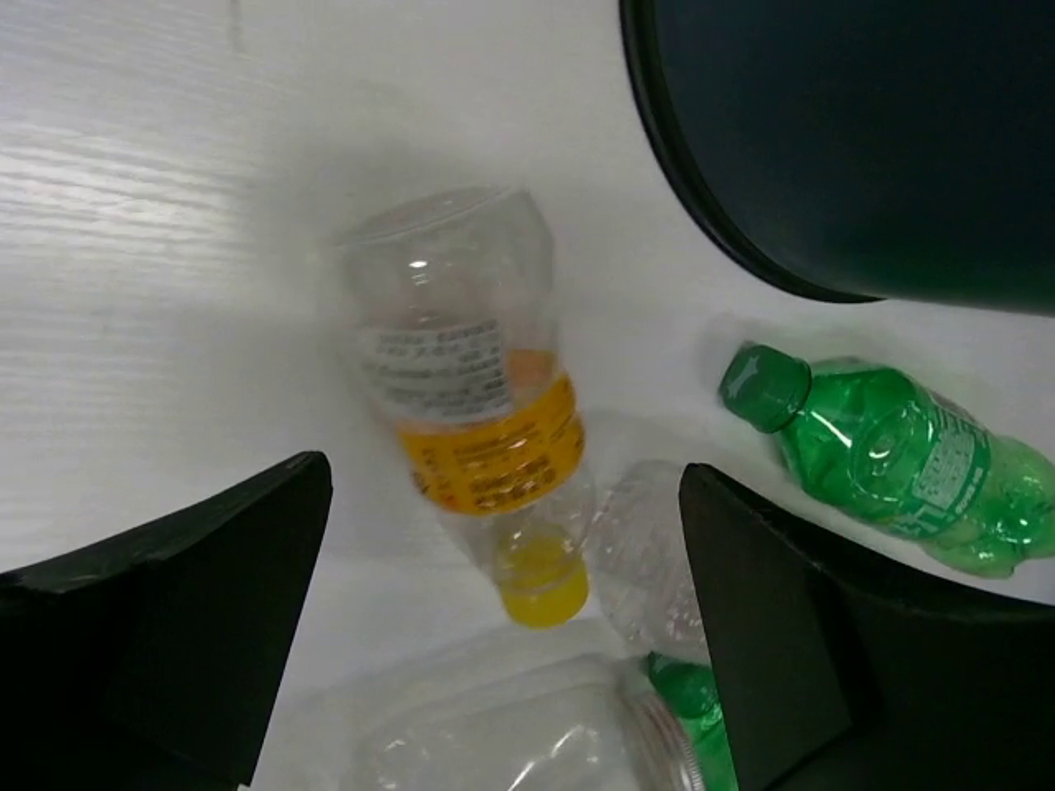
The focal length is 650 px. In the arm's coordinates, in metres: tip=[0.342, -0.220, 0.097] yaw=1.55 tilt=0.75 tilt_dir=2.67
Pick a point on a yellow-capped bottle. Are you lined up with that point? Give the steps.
Yellow-capped bottle: pixel (470, 412)
Going straight down, the gripper lands at: (466, 441)
Offset right in the image ≈ 0.002 m
Offset up in the image ≈ 0.008 m
Image right, in the arm's axes = (cos(yaw), sin(yaw)) = (cos(1.55), sin(1.55)) = (0.021, 1.000)
Image up, in the arm's axes = (-sin(yaw), cos(yaw)) = (-1.000, 0.021)
Move = offset right · image right + offset up · image up = 0.002 · (0.021, 1.000) + 0.008 · (-1.000, 0.021) = (-0.008, 0.002) m
New position = tip + move = (0.342, -0.220) + (-0.008, 0.002) = (0.334, -0.218) m
Distance to move = √((-0.008)² + 0.002²) = 0.008 m
Lined up (within 0.02 m)? 0.008 < 0.02, so yes
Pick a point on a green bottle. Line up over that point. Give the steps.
Green bottle: pixel (899, 462)
Going straight down, the gripper lands at: (466, 441)
Offset right in the image ≈ 0.173 m
Offset up in the image ≈ -0.026 m
Image right, in the arm's axes = (cos(yaw), sin(yaw)) = (cos(1.55), sin(1.55)) = (0.021, 1.000)
Image up, in the arm's axes = (-sin(yaw), cos(yaw)) = (-1.000, 0.021)
Move = offset right · image right + offset up · image up = 0.173 · (0.021, 1.000) + (-0.026) · (-1.000, 0.021) = (0.030, 0.172) m
New position = tip + move = (0.342, -0.220) + (0.030, 0.172) = (0.372, -0.048) m
Distance to move = √(0.030² + 0.172²) = 0.175 m
Lined up to begin with (within 0.02 m)? 0.175 ≥ 0.02, so no
